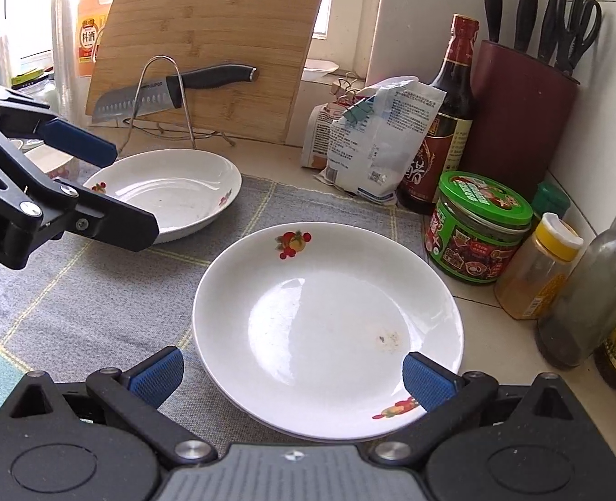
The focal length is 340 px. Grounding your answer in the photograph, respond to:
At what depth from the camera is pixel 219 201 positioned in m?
0.344

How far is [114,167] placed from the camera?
34.8 centimetres

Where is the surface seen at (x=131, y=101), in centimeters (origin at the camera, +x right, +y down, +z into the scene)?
(-25.2, -22.0, 40.6)

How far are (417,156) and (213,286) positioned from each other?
270 millimetres

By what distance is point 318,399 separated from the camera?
19.9 cm

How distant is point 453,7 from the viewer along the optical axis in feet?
1.089

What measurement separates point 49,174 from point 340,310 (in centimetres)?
34.3

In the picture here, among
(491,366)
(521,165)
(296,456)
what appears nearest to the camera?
(296,456)

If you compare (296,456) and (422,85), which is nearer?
(296,456)

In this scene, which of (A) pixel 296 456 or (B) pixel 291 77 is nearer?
(A) pixel 296 456

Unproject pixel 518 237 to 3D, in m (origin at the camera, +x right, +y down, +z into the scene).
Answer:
(0.198, -0.014, 0.274)

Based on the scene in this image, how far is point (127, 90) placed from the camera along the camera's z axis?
0.401 meters

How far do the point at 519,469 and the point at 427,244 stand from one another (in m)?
0.313

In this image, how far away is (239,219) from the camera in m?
0.341

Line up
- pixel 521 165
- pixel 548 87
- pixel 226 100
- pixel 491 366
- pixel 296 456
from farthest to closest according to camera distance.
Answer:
1. pixel 226 100
2. pixel 521 165
3. pixel 548 87
4. pixel 491 366
5. pixel 296 456

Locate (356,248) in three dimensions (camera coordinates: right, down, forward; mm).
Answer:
(41, -2, 281)

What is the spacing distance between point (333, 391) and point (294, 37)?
1.224ft

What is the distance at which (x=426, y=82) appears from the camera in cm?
40.2

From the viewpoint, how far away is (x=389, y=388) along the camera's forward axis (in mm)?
207

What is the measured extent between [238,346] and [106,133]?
1.676 feet

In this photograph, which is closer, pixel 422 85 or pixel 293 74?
pixel 422 85

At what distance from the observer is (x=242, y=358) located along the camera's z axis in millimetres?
209

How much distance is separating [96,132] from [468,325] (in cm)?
65.1
